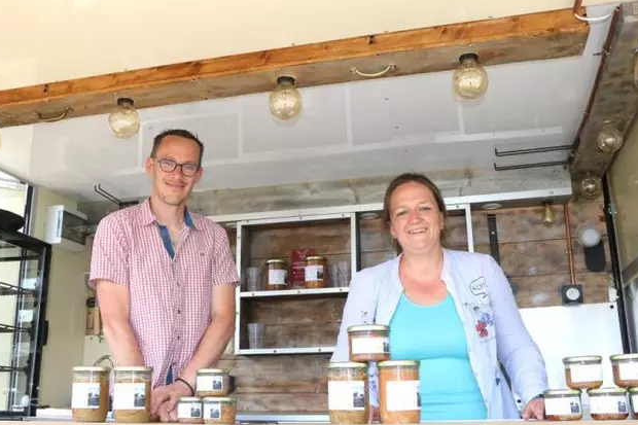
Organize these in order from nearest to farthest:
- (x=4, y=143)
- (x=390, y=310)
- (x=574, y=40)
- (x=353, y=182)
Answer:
(x=390, y=310) → (x=574, y=40) → (x=4, y=143) → (x=353, y=182)

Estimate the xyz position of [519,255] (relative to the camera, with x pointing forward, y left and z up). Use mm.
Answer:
(4061, -1169, -252)

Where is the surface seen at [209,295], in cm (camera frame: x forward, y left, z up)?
(216, 34, -26)

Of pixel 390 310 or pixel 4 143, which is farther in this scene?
pixel 4 143

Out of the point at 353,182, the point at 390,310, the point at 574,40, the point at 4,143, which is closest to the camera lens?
the point at 390,310

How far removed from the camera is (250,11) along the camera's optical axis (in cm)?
234

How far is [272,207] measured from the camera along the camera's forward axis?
14.1 feet

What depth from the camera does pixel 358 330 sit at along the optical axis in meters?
1.37

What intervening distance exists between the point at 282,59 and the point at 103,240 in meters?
1.01

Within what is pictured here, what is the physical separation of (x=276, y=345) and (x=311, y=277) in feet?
1.72

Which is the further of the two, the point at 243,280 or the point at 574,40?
the point at 243,280

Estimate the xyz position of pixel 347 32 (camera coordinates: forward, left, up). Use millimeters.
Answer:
(2503, -103, 655)

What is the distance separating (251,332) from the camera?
13.2 feet

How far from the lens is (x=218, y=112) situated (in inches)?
129

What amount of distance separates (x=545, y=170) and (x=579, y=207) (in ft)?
1.09

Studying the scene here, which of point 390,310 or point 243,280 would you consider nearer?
point 390,310

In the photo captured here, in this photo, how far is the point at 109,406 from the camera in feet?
5.65

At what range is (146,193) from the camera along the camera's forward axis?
14.6 ft

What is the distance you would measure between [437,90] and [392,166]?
99cm

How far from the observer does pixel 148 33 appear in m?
2.45

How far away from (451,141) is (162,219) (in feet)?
6.56

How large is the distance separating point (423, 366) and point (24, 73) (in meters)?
1.97

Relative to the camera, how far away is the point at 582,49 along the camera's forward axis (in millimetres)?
2493
